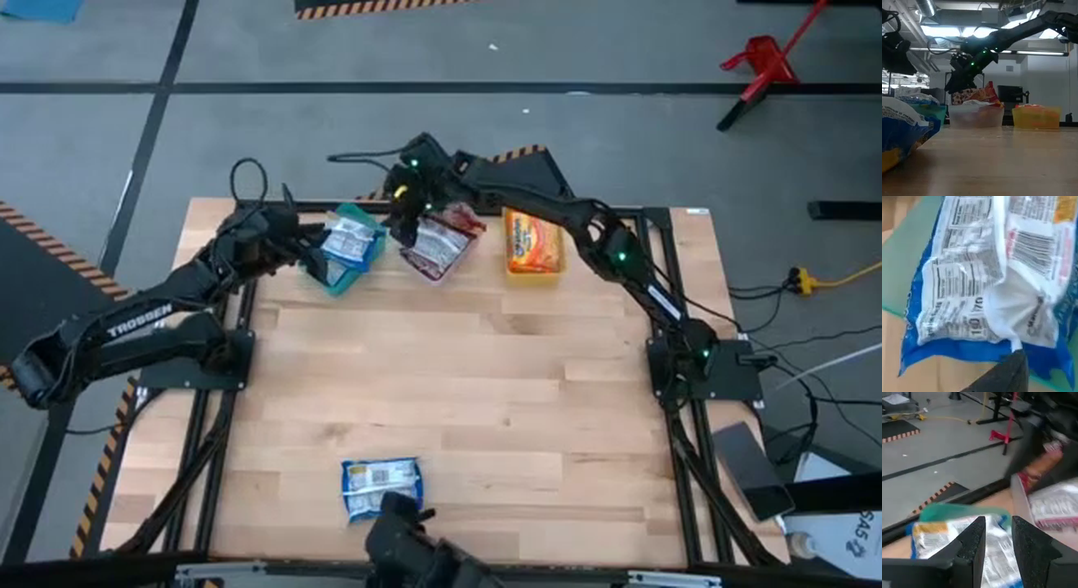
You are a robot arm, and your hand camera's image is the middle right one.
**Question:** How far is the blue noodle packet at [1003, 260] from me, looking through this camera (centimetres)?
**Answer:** It's 16.6 centimetres away.

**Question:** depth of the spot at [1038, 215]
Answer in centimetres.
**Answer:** 18.1 centimetres, roughly.

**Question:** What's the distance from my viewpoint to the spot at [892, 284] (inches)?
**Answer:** Roughly 12.5 inches.

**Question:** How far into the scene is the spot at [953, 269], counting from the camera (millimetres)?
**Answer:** Roughly 185 millimetres.

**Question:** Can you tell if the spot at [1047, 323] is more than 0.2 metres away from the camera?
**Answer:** No

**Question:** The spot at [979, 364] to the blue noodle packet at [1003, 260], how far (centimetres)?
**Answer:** Around 11.1 centimetres, point to point.

